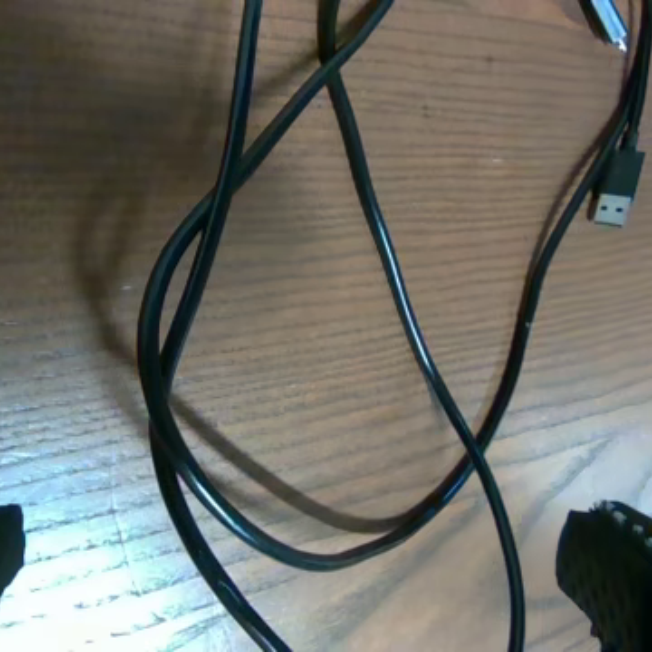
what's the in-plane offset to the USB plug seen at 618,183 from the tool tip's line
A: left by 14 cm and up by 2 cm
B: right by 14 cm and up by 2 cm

B

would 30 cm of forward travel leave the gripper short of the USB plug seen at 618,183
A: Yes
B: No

B

